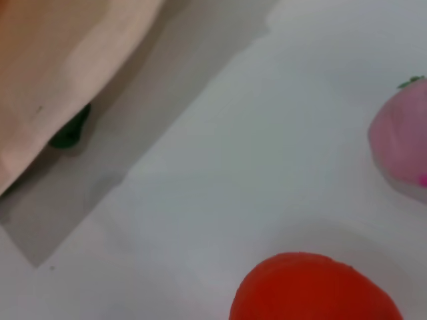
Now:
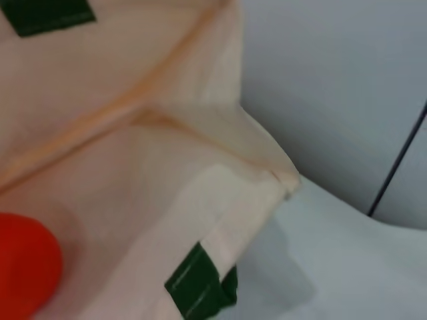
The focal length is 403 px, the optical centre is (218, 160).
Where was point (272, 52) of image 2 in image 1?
out of view
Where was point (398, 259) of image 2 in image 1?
out of view
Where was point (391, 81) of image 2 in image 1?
out of view
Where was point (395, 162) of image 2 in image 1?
out of view
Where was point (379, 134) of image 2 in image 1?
out of view
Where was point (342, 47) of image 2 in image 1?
out of view
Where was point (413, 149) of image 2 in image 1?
out of view
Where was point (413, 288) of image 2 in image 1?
out of view
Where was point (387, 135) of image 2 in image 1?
out of view
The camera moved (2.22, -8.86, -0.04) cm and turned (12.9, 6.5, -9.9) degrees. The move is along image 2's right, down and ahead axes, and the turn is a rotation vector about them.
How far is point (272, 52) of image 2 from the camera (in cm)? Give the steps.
Same point in image 1: out of view, so can't triangulate
Depth by eye: about 36.3 cm
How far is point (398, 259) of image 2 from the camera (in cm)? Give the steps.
Same point in image 1: out of view, so can't triangulate
Depth by eye: about 32.4 cm
